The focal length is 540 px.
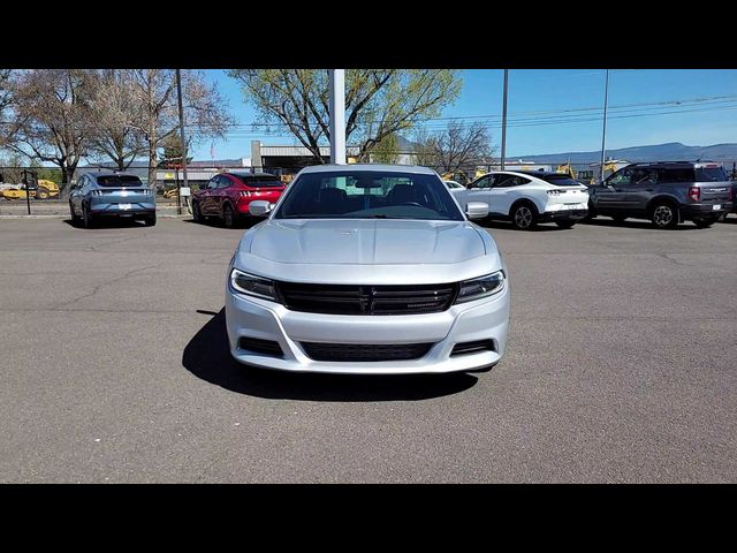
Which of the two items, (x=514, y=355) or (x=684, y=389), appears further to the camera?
(x=514, y=355)

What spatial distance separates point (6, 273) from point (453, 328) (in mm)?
7975

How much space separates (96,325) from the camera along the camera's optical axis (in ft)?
18.1

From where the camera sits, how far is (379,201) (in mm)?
5152

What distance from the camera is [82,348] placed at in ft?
15.7

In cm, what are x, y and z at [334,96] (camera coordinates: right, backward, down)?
(-102, -1627, -543)

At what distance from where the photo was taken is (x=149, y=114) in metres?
39.6

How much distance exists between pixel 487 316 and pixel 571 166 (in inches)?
1683

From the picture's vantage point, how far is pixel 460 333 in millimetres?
3453

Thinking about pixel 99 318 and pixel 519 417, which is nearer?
pixel 519 417

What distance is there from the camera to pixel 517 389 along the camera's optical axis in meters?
3.92

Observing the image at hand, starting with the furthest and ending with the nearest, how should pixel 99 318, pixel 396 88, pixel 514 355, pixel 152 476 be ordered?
pixel 396 88 → pixel 99 318 → pixel 514 355 → pixel 152 476

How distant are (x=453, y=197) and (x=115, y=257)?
7373mm

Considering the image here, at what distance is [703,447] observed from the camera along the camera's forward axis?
3100mm

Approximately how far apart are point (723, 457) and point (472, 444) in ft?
4.50

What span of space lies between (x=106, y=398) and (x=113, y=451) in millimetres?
803

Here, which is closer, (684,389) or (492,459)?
(492,459)

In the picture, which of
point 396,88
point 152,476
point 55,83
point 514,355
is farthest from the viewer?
point 55,83

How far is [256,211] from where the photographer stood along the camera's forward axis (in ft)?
18.0

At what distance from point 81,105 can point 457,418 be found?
45571mm

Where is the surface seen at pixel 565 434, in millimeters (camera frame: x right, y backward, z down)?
(1192, -3260, 956)

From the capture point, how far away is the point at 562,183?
14852 millimetres

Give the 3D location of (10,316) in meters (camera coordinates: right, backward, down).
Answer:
(-3.90, -5.89, 0.43)
